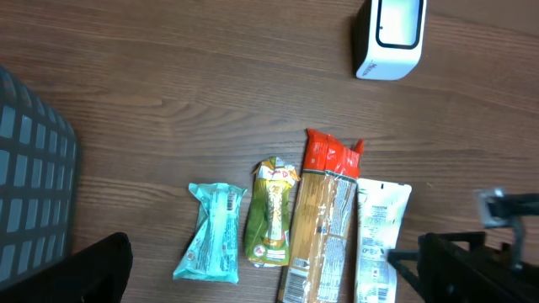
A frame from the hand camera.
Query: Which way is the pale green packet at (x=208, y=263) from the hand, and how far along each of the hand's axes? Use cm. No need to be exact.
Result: left by 8, down by 20, forward by 17
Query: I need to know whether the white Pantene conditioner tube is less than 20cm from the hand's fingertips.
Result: no
